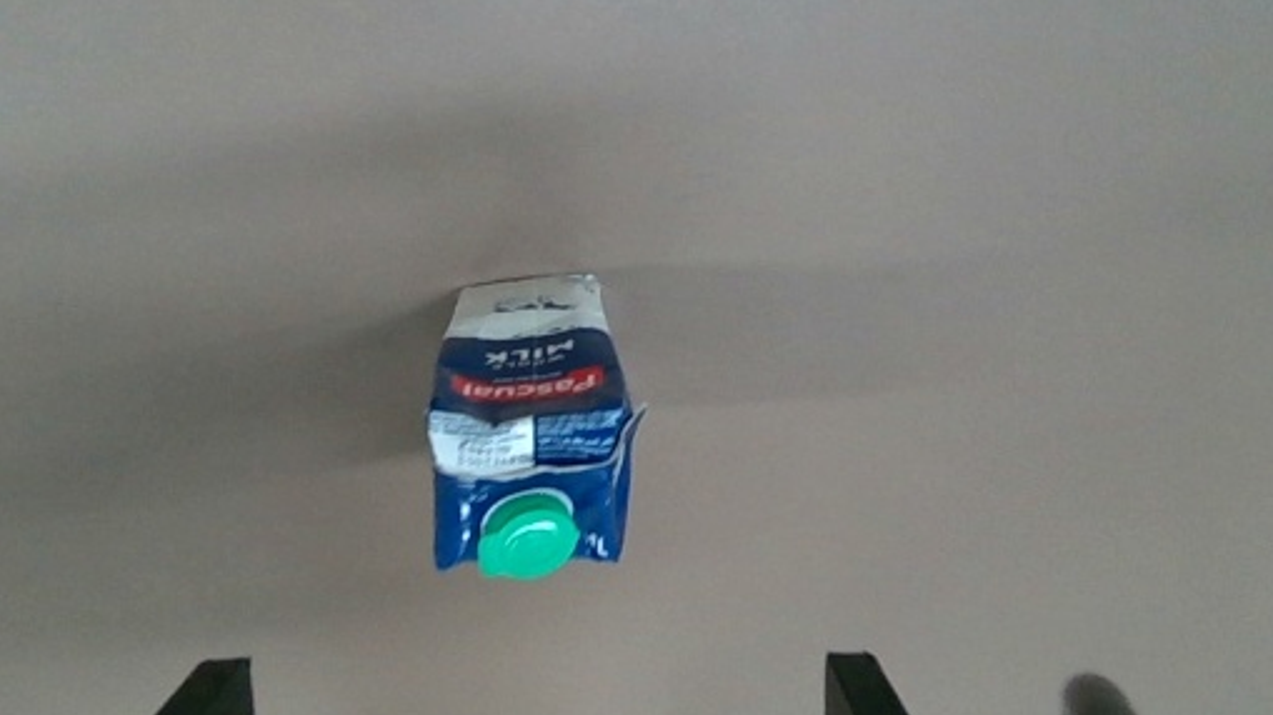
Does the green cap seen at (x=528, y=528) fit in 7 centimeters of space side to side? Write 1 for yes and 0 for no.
1
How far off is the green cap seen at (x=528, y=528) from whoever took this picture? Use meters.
0.328 meters
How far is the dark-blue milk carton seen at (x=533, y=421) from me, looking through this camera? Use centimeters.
32.3 centimeters
